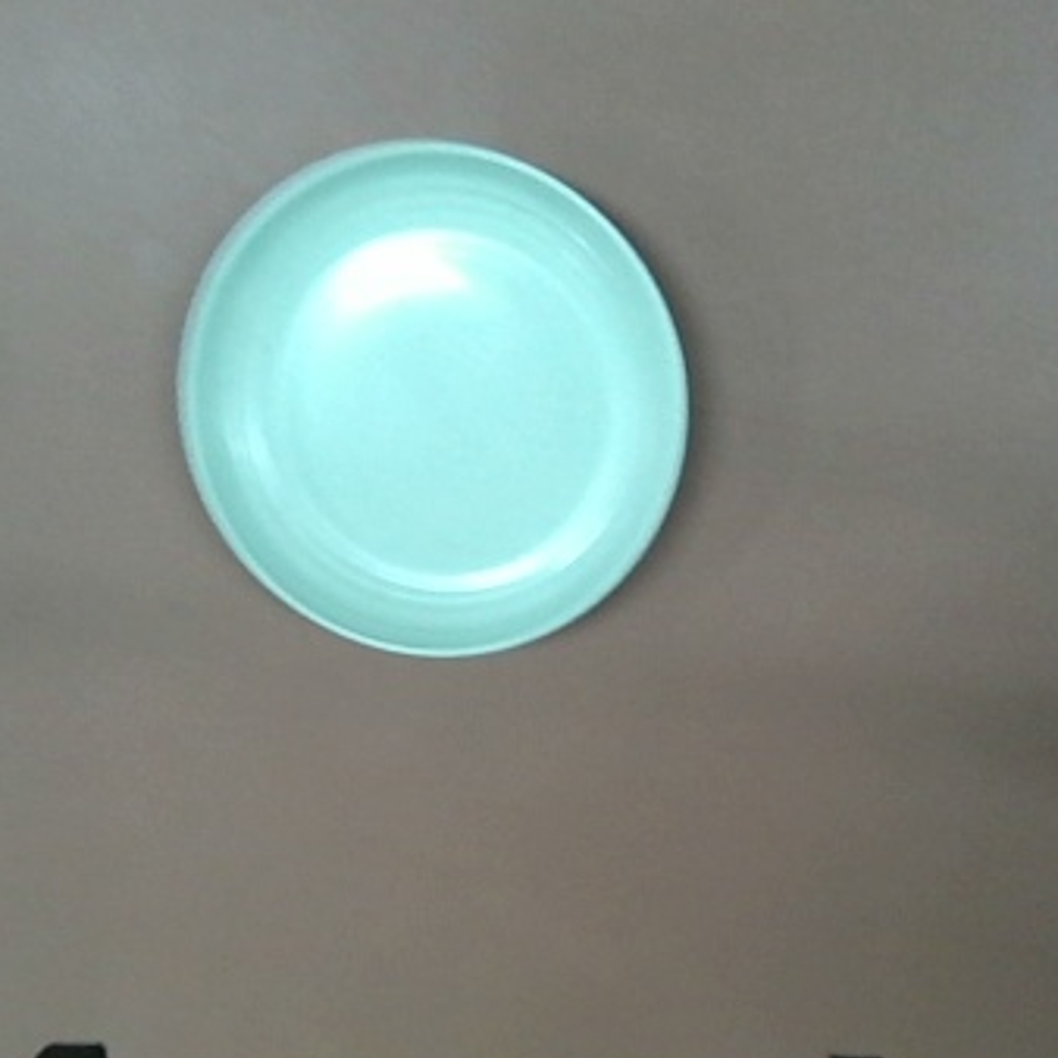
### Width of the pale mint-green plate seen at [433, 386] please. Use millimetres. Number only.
202

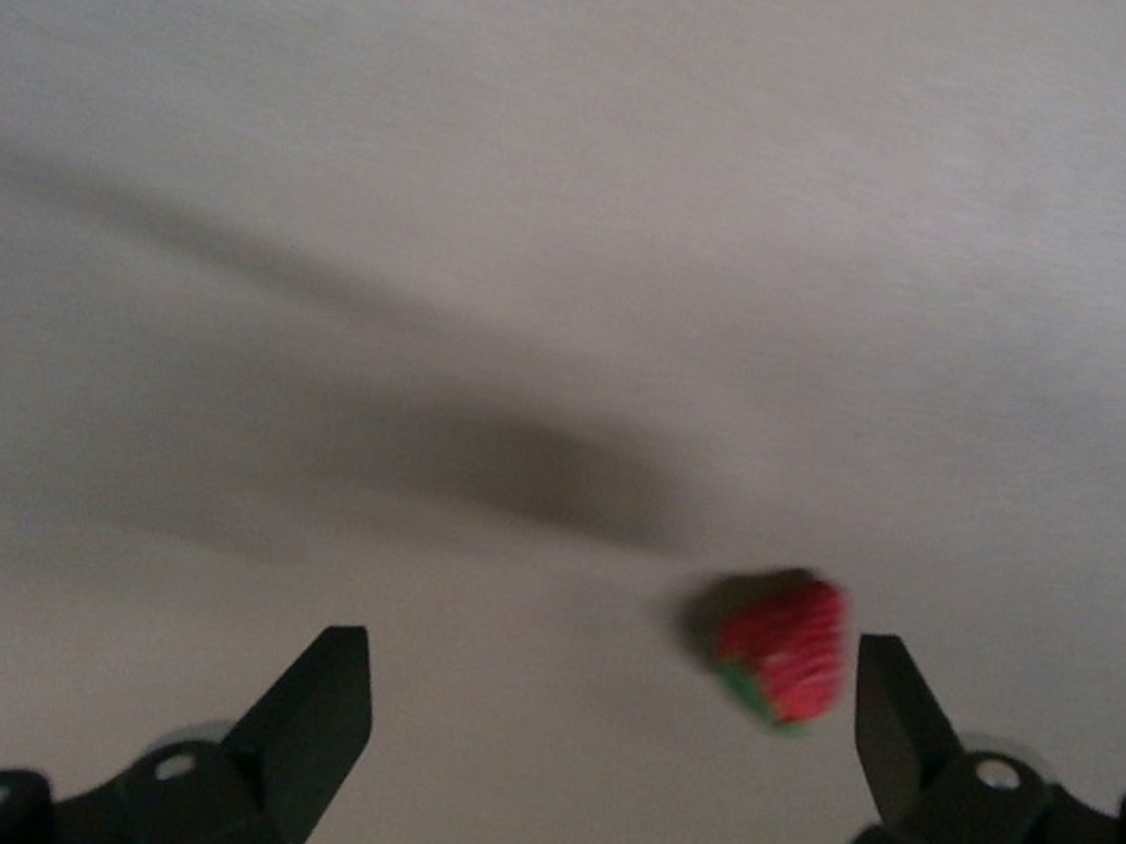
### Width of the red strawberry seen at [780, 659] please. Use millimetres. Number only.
31

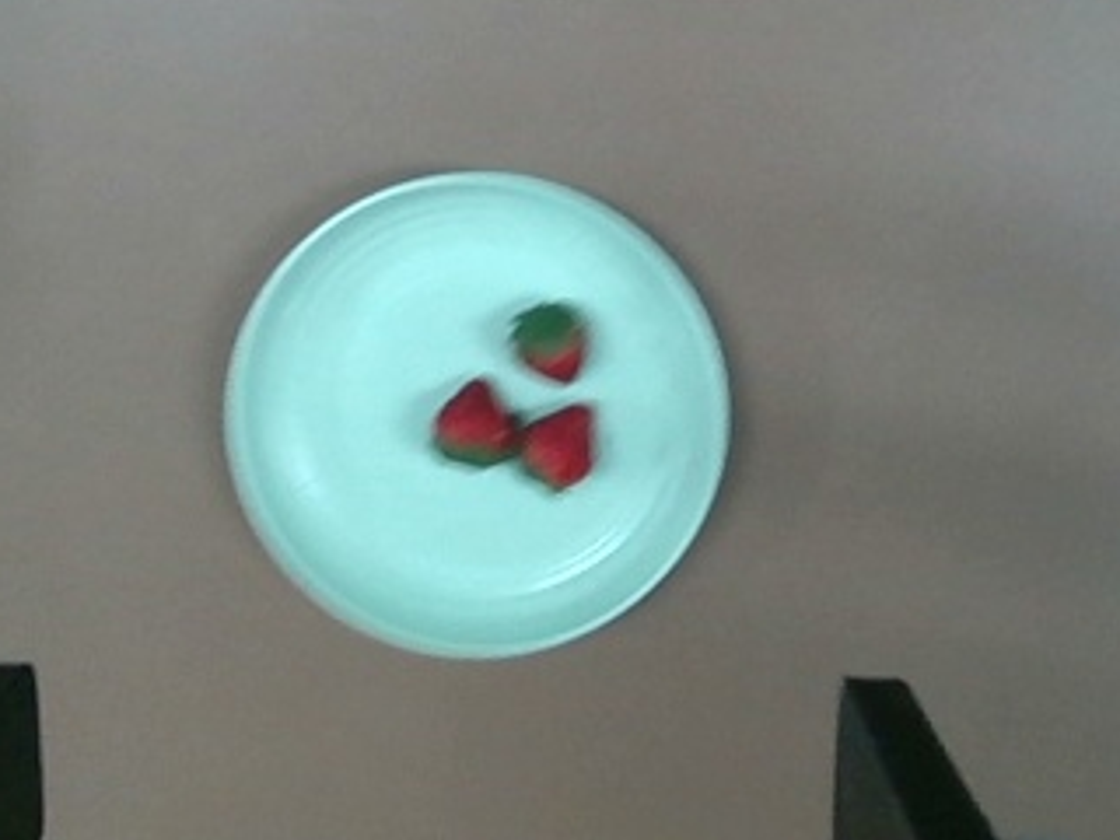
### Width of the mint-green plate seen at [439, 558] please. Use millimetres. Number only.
203

